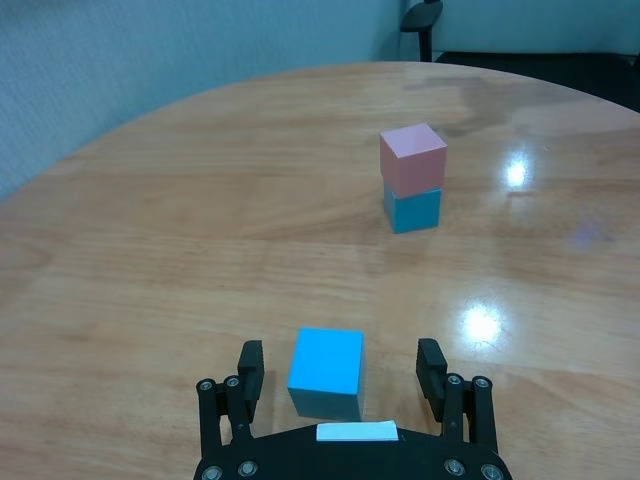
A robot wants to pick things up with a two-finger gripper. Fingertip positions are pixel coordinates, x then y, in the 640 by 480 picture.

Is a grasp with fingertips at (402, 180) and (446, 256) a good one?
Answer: No

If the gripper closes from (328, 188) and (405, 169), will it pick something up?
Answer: No

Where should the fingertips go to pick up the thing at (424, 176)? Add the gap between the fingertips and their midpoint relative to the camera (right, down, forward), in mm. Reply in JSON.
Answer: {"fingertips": [[370, 191], [450, 172]], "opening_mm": 53, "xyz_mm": [61, -40, 250]}

